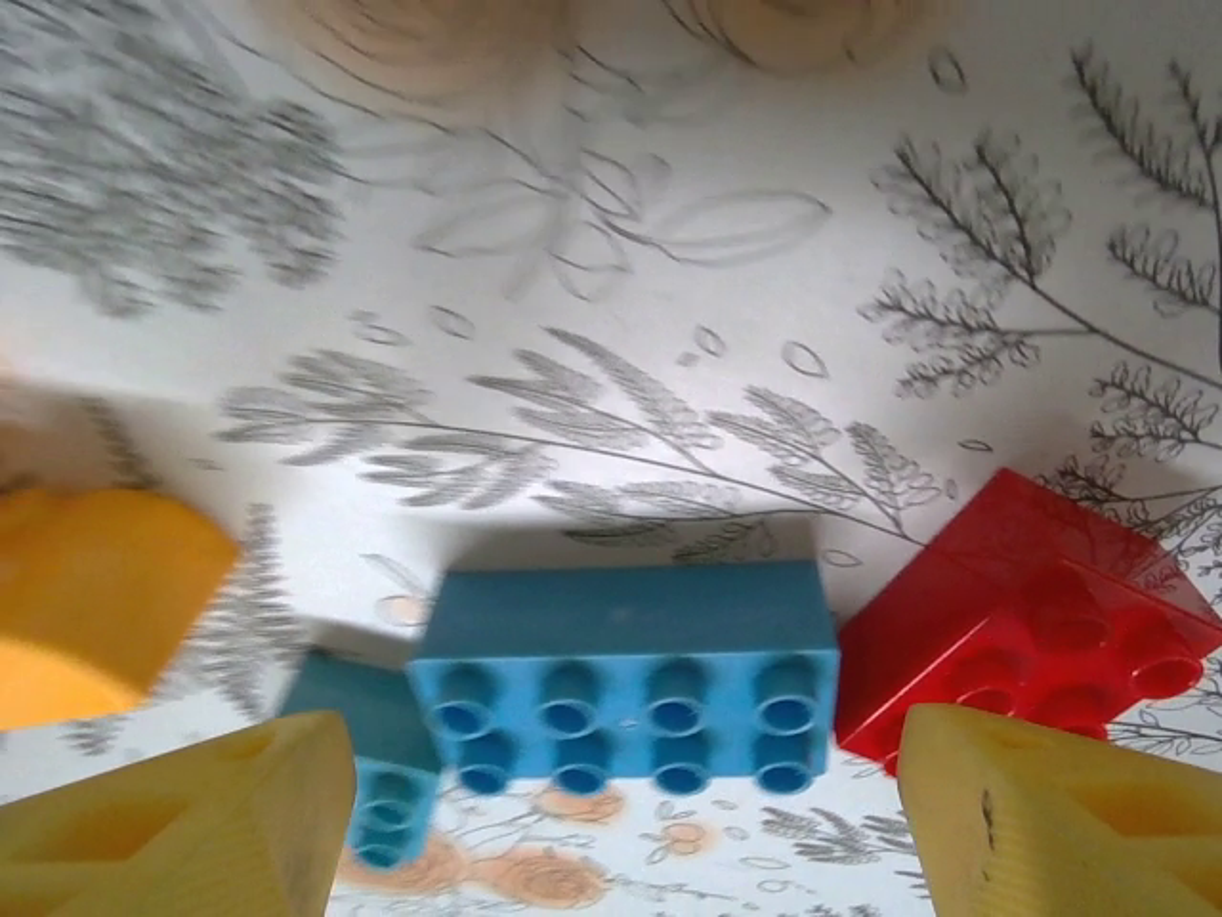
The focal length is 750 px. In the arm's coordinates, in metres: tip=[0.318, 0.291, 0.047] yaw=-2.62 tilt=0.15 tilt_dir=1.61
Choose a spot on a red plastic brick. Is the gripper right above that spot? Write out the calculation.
Red plastic brick: at (1041, 612)
Going straight down, the gripper lands at: (632, 628)
Gap right in the image: about 0.054 m
Gap up in the image: about 0.010 m
Image right, in the arm's axes = (cos(yaw), sin(yaw)) = (cos(-2.62), sin(-2.62)) = (-0.867, -0.498)
Image up, in the arm's axes = (-sin(yaw), cos(yaw)) = (0.498, -0.867)
Move = gap right * image right + gap up * image up = 0.054 * (-0.867, -0.498) + 0.010 * (0.498, -0.867) = (-0.042, -0.036) m
Goal = tip + move = (0.318, 0.291) + (-0.042, -0.036) = (0.276, 0.255) m
Distance to move = sqrt((-0.042)^2 + (-0.036)^2) = 0.055 m
Lined up (within 0.02 m)? 0.055 >= 0.02, so no
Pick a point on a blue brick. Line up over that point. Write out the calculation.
Blue brick: at (680, 677)
Going straight down, the gripper lands at: (632, 628)
Gap right in the image: about 0.007 m
Gap up in the image: about -0.004 m
Image right, in the arm's axes = (cos(yaw), sin(yaw)) = (cos(-2.62), sin(-2.62)) = (-0.867, -0.498)
Image up, in the arm's axes = (-sin(yaw), cos(yaw)) = (0.498, -0.867)
Move = gap right * image right + gap up * image up = 0.007 * (-0.867, -0.498) + (-0.004) * (0.498, -0.867) = (-0.008, 0.000) m
Goal = tip + move = (0.318, 0.291) + (-0.008, 0.000) = (0.310, 0.291) m
Distance to move = sqrt((-0.008)^2 + 0.000^2) = 0.008 m
Already lined up (within 0.02 m)? 0.008 < 0.02, so yes
